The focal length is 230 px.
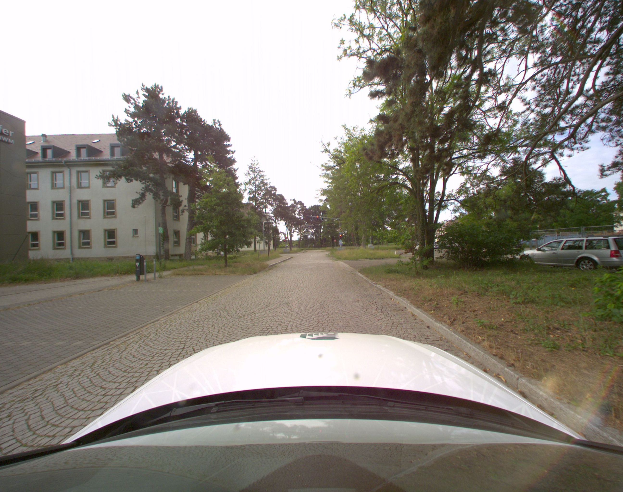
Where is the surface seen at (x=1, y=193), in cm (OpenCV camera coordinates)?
(-1894, -303, 1402)

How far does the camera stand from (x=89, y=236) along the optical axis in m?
27.1

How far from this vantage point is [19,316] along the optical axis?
603cm

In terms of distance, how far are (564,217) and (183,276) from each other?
18.6 m

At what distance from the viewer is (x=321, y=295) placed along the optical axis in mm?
7363

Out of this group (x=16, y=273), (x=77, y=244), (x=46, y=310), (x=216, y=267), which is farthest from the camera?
(x=77, y=244)

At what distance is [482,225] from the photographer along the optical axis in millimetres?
11846

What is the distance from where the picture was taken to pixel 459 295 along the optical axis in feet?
18.2

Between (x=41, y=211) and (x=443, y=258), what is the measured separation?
4165 cm

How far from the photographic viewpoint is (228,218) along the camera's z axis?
706 inches

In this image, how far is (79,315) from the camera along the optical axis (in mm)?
6039

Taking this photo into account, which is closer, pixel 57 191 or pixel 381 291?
pixel 381 291

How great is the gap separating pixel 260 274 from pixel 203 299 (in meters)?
6.73

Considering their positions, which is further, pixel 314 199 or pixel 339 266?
pixel 339 266

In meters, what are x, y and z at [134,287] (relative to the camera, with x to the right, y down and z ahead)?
(-7.97, 1.88, 10.27)

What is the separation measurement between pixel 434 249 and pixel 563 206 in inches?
193

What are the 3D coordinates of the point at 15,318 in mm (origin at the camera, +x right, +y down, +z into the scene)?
(-7645, 1859, 5930)

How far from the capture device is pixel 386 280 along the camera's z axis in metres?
9.10

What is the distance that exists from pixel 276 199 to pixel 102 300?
177 ft

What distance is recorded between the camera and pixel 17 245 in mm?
14651

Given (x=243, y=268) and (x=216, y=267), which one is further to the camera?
(x=216, y=267)

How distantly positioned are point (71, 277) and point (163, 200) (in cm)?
1341

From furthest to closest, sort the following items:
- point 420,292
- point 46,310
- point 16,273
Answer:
point 16,273, point 46,310, point 420,292
